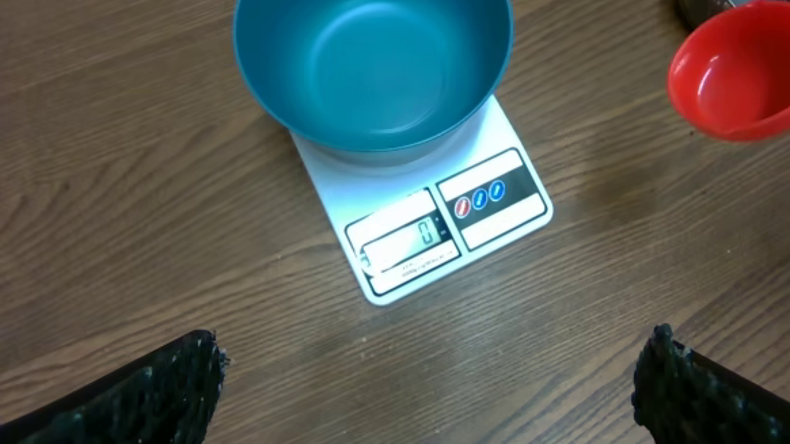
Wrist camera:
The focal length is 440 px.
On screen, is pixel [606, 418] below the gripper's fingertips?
yes

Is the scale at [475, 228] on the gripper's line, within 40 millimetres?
no

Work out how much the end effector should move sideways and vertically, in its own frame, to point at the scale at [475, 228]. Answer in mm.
29 right; 87 down

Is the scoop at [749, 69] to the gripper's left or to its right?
right

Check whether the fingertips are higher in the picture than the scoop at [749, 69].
no

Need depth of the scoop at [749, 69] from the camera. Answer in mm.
219

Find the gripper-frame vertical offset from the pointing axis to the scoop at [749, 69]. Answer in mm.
35 up

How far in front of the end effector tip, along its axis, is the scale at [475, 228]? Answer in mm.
209

